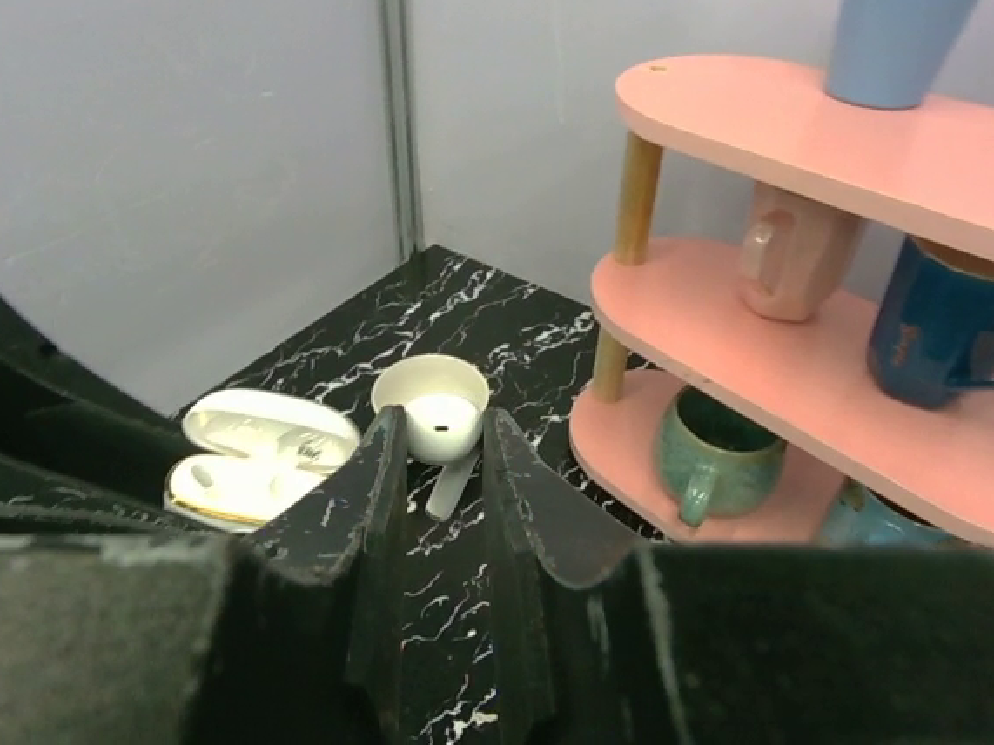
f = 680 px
Input: If the hand keeps moving straight where it points, how far until the fingertips are level with the white earbud located at (204, 476)?
a: 1.4 cm
b: 2.4 cm
c: 4.0 cm
d: 6.8 cm
Output: a: 1.4 cm
Input: Give me the side offset to the white earbud located at (204, 476), measured from the fingertips.
a: 7.0 cm left
b: 7.0 cm right
Output: a: 7.0 cm left
Input: State the lateral offset of the open case located at (258, 455) with respect to the gripper tips.
a: 5.6 cm right
b: 5.6 cm left
Output: b: 5.6 cm left
Input: how much further does the gripper need to advance to be level with the open case located at (258, 455)
a: 3.9 cm
b: 2.1 cm
Output: b: 2.1 cm
